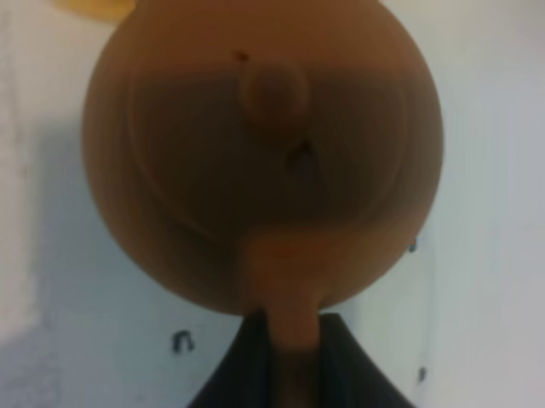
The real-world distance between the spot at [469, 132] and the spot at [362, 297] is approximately 12 centimetres.
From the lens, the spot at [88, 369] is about 18 centimetres away.
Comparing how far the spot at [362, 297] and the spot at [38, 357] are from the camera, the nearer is the spot at [38, 357].
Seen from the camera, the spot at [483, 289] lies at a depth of 33 centimetres.
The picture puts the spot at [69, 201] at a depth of 17 centimetres.
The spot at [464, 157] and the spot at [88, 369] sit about 23 centimetres from each other.
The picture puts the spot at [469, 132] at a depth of 31 centimetres.
